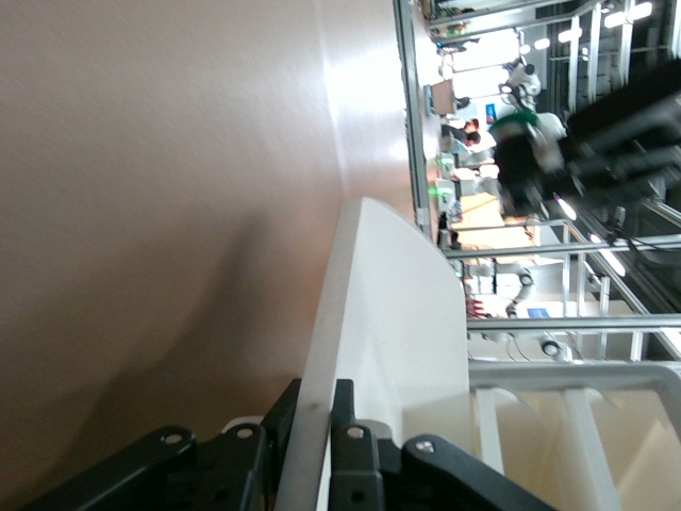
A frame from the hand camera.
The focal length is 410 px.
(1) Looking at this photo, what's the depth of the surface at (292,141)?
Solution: The depth is 374 mm.
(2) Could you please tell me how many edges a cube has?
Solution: Twelve edges
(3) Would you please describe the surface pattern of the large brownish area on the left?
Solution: It is plain and smooth-looking, with a dark shadow falling across its lower part.
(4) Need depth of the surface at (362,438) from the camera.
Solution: About 115 mm.
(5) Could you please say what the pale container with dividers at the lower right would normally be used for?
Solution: It would normally be used to hold items and keep them separated.
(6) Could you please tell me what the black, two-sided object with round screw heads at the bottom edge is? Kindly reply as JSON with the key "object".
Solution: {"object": "robot gripper"}
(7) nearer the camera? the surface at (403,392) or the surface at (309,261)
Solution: That would be the surface at (403,392).
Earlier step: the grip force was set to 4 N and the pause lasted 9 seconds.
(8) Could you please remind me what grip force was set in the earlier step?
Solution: The grip force was set to 4 N.
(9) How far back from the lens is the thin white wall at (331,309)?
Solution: The depth is 165 mm.
